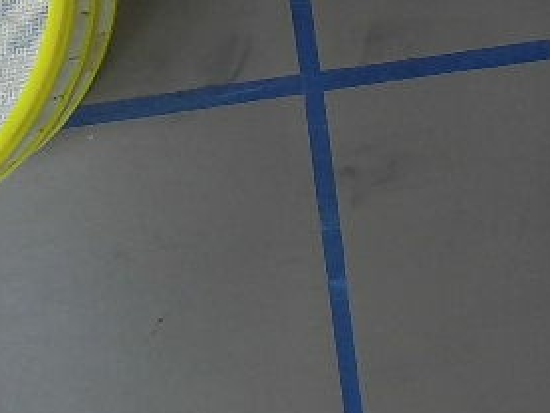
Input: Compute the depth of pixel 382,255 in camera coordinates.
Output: Looks like 46.6 cm.
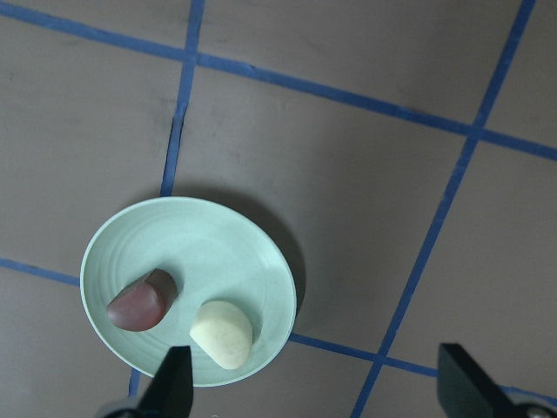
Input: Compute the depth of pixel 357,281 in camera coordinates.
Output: Looks like 37.9 cm.
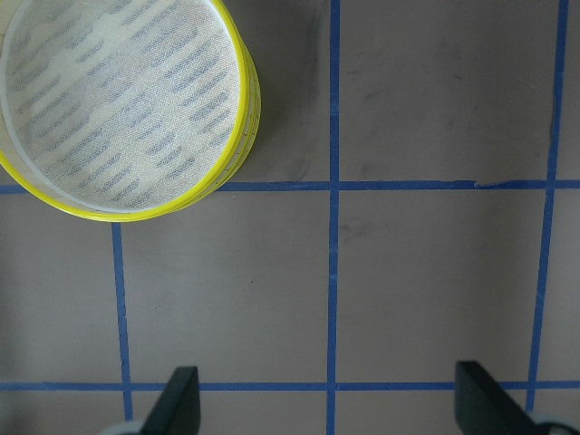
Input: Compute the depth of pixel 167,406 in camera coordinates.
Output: Looks like 11.7 cm.
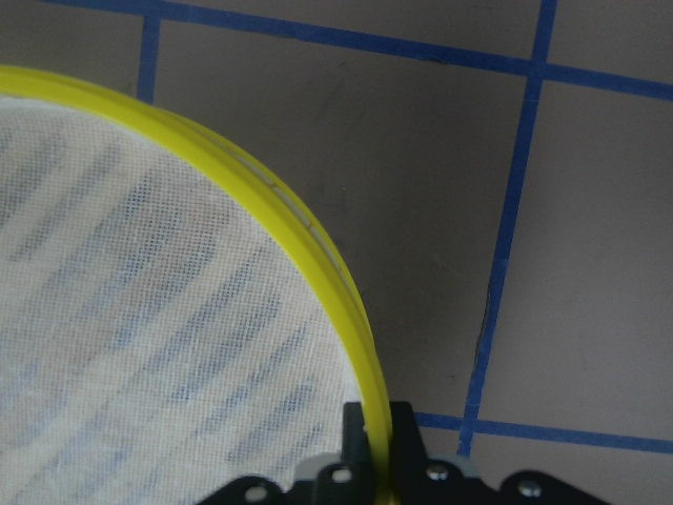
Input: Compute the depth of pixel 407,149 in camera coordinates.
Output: Looks like 30.4 cm.
